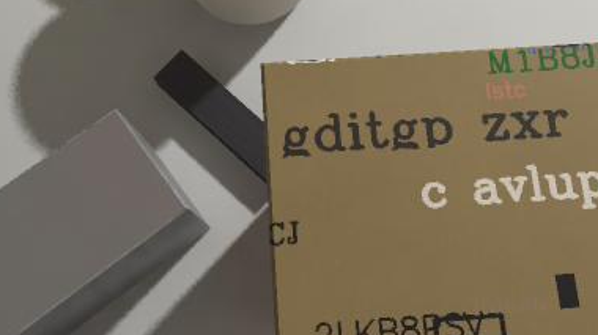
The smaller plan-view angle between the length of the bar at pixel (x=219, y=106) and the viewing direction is 48 degrees.
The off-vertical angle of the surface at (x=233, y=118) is 90 degrees.
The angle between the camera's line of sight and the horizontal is 79 degrees.
